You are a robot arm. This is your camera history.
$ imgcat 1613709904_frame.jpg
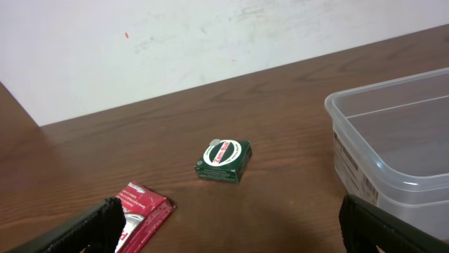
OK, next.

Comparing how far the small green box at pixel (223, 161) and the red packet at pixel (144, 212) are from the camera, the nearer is the red packet.
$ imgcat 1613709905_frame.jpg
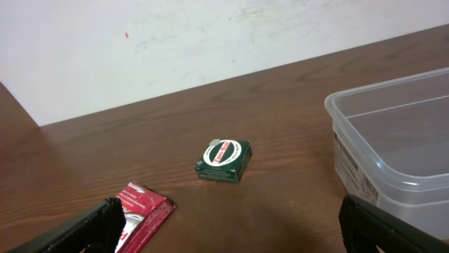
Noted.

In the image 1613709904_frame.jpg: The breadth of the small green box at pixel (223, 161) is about 6.7 centimeters.
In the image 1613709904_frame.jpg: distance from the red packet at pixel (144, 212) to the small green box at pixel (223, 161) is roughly 11.7 centimeters
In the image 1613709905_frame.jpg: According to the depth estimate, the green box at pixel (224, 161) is 31.4 centimeters from the camera.
